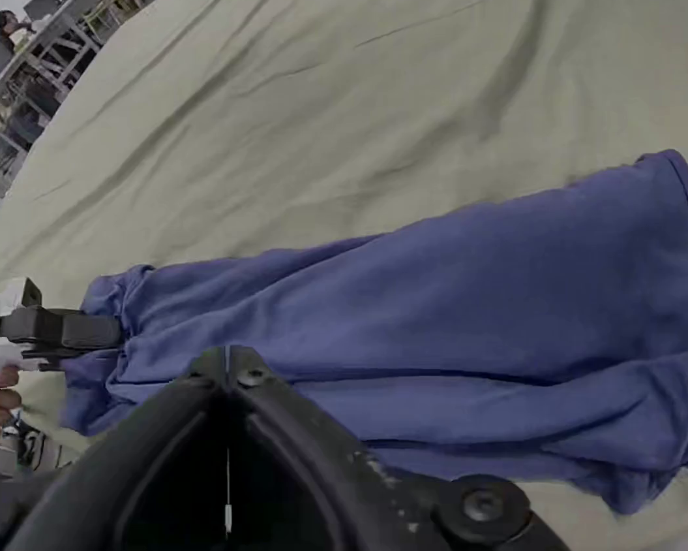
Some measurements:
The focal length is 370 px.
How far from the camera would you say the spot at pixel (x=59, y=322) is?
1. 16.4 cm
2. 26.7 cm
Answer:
2
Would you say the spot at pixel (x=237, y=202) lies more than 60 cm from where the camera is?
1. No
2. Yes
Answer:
1
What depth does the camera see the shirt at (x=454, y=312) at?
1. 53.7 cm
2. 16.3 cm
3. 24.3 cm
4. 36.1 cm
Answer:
2
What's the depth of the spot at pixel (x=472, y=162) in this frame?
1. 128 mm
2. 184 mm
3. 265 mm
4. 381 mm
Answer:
3
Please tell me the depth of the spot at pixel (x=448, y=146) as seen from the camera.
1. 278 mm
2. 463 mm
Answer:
1
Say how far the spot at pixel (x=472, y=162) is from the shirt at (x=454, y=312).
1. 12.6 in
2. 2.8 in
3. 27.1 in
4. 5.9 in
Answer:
4
